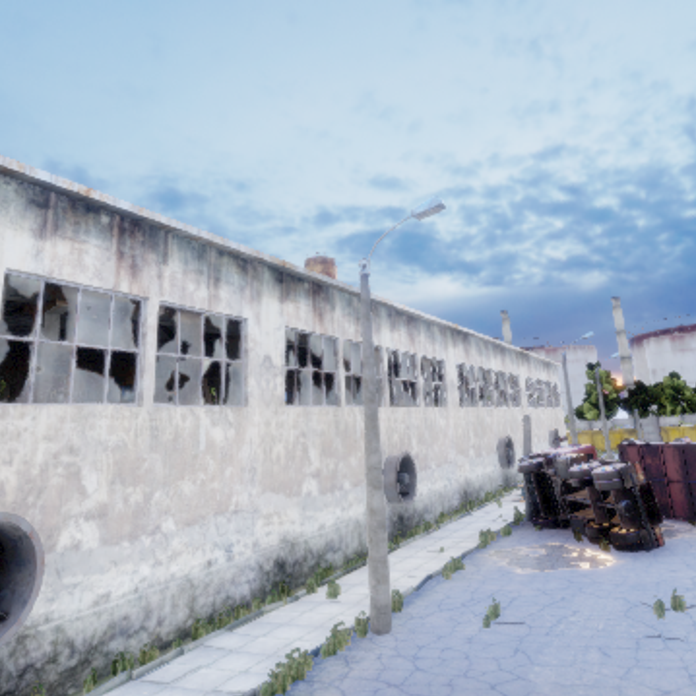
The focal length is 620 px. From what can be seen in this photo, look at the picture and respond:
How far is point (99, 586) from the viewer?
14.4 meters

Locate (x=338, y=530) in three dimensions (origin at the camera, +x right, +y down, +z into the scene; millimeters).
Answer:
(-242, 6146, 23270)

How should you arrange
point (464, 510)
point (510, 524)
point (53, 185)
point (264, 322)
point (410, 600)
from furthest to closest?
1. point (464, 510)
2. point (510, 524)
3. point (264, 322)
4. point (410, 600)
5. point (53, 185)

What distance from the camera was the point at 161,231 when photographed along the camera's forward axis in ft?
54.0

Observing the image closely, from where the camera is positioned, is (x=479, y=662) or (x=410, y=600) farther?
(x=410, y=600)

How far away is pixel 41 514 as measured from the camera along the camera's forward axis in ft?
43.5

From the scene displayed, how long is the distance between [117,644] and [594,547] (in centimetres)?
1617

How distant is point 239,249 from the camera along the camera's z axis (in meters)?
18.6

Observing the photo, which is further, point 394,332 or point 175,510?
point 394,332

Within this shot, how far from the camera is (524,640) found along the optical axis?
14434 millimetres

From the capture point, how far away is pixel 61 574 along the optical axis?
13604 mm

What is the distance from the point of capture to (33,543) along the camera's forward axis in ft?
40.4

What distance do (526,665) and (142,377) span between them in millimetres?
10375

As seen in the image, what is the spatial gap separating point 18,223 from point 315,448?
40.9ft

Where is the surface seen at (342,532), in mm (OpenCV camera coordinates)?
(-107, 6272, 23490)

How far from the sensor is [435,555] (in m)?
24.1

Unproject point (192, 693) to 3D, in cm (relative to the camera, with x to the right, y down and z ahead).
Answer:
(-284, 629, 1320)

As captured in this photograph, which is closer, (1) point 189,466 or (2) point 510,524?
(1) point 189,466

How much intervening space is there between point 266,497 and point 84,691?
705 cm

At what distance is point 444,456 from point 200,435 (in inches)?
741

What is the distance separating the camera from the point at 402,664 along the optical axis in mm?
13714

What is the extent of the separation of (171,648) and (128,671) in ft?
6.45

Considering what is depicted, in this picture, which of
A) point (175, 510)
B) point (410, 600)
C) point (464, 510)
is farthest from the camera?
point (464, 510)
